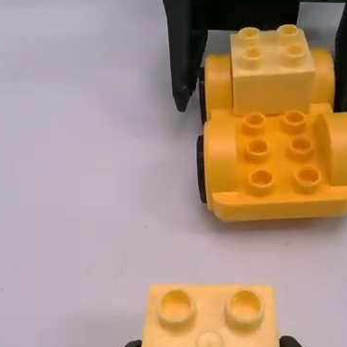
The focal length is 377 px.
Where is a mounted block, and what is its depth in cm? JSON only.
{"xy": [272, 87], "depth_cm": 14.3}
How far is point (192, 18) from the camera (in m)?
0.170
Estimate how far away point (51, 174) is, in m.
0.171
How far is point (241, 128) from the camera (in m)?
0.142
